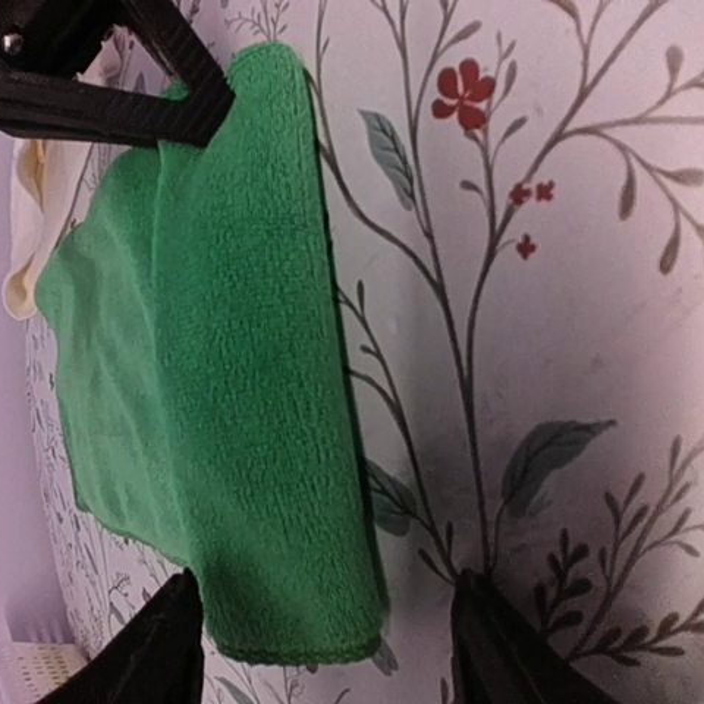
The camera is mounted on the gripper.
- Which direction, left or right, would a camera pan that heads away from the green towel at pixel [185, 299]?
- Right
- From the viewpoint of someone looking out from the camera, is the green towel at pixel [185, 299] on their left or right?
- Left
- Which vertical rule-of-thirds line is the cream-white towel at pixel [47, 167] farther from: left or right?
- Right
